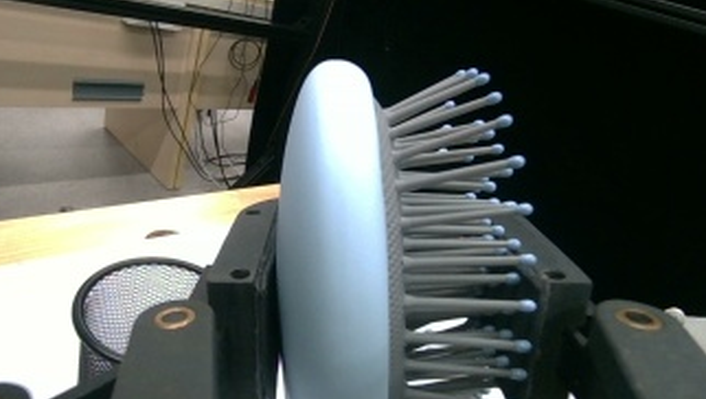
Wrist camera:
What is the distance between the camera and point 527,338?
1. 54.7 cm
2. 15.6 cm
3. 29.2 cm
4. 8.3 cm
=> 4
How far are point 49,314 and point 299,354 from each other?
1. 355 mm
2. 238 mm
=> 1
